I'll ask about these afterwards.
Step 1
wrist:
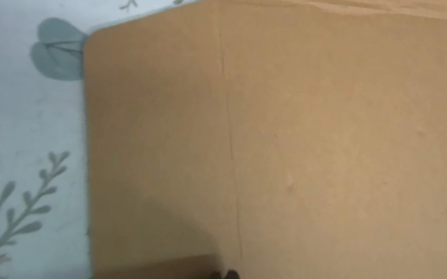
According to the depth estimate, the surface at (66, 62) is 9.1 cm from the camera.
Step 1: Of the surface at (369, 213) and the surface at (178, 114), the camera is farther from the surface at (369, 213).
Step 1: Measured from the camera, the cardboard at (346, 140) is 12.6 cm away.
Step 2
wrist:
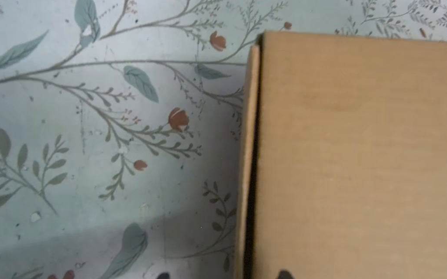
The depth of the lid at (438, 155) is 11.1 cm.
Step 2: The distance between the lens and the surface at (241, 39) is 18.6 cm.
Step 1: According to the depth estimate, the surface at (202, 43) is 10.6 cm from the camera.
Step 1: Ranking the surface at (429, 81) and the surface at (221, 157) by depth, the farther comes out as the surface at (429, 81).
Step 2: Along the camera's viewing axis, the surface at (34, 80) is 13.3 cm out.
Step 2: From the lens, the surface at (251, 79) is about 11.6 cm away.
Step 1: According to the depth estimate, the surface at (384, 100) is 13.6 cm from the camera.
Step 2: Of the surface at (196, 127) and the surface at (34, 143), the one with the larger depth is the surface at (196, 127).
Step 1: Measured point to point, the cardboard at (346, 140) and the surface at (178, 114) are 7.3 cm apart.
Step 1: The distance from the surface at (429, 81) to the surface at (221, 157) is 12.2 cm.
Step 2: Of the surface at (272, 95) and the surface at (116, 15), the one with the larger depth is the surface at (116, 15).
